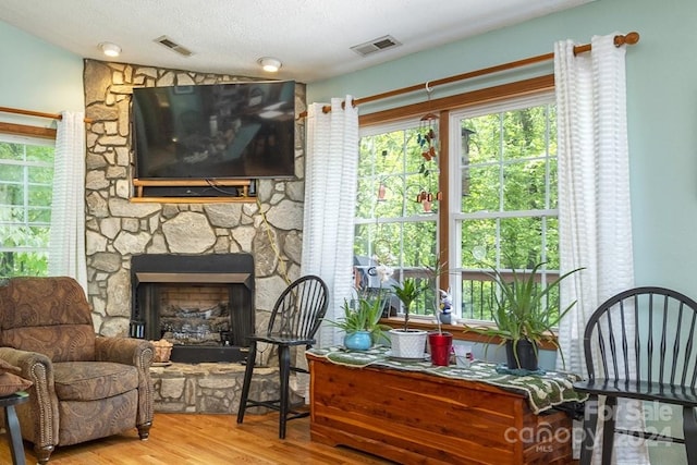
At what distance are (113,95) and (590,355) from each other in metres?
4.01

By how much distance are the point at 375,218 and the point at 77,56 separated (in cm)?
270

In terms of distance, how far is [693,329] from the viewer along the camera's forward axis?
2.79 meters

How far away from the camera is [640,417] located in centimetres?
293

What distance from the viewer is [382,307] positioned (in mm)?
4125

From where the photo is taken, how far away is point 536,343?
3127 mm

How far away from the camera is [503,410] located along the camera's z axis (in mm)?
2855

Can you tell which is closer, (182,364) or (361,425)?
(361,425)

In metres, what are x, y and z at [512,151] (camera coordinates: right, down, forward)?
(1.00, -0.49, 3.73)

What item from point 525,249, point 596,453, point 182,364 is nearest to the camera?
point 596,453

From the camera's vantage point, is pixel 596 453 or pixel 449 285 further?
pixel 449 285

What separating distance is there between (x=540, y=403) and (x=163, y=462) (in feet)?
6.68

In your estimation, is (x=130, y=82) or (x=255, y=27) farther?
(x=130, y=82)

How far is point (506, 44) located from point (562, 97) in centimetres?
61

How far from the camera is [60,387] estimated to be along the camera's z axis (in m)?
3.41

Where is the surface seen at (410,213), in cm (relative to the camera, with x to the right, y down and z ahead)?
(43, -13, 429)

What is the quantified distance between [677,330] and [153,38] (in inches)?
149

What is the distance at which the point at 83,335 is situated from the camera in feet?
13.1

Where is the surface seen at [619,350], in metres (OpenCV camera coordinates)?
(1.34, 0.58, 3.03)

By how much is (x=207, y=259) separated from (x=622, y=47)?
3233 millimetres

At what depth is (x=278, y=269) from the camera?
15.7ft

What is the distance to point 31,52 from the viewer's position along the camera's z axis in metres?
4.62

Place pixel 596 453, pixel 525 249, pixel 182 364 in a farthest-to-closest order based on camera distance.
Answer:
pixel 182 364, pixel 525 249, pixel 596 453
